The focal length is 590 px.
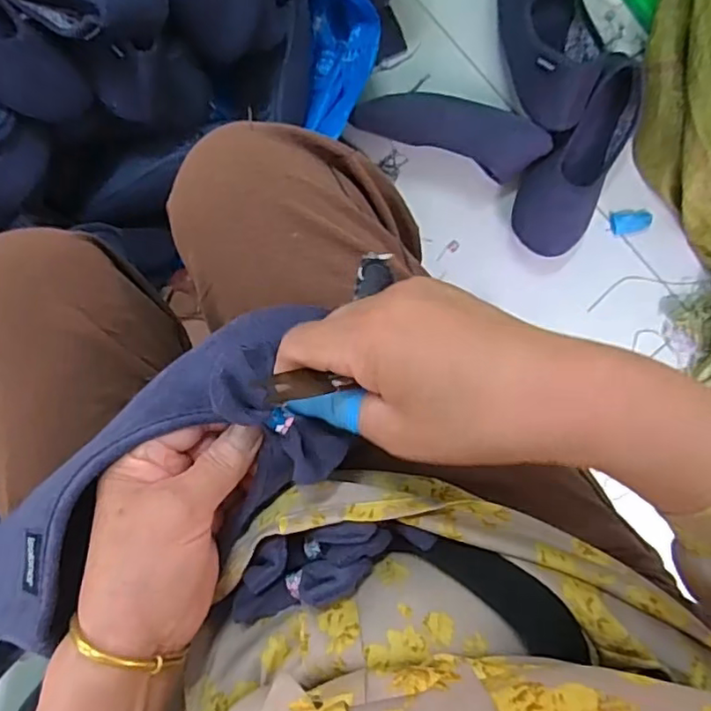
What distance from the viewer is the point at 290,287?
332mm

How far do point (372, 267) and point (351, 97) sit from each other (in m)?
0.546

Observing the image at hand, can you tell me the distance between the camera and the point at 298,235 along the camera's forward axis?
32.3 centimetres

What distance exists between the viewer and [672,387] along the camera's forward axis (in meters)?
0.233

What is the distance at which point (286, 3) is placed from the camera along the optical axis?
0.700 metres

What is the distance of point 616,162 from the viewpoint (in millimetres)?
816

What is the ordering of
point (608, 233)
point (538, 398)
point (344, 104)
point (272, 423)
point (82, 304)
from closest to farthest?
point (538, 398) → point (272, 423) → point (82, 304) → point (344, 104) → point (608, 233)

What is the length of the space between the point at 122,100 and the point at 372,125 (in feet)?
0.970

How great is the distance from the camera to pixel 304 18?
0.727 m

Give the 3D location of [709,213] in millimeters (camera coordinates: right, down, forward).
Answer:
(440, -174, 802)

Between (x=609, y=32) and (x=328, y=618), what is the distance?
851mm

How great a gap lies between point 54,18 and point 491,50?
534 millimetres

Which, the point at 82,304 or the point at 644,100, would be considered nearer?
the point at 82,304

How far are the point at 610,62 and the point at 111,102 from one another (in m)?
0.578

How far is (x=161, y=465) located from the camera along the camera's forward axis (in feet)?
0.878

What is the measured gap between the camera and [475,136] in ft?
2.547

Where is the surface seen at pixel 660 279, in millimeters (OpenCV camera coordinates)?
(406, -97, 847)

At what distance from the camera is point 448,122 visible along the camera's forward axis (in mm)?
766

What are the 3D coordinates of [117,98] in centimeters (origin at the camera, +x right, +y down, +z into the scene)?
(-25.3, -26.8, 61.5)

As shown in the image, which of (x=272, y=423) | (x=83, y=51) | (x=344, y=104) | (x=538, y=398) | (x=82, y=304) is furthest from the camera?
(x=344, y=104)

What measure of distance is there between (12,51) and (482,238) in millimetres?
574

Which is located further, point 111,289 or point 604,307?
point 604,307

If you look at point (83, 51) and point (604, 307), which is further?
point (604, 307)
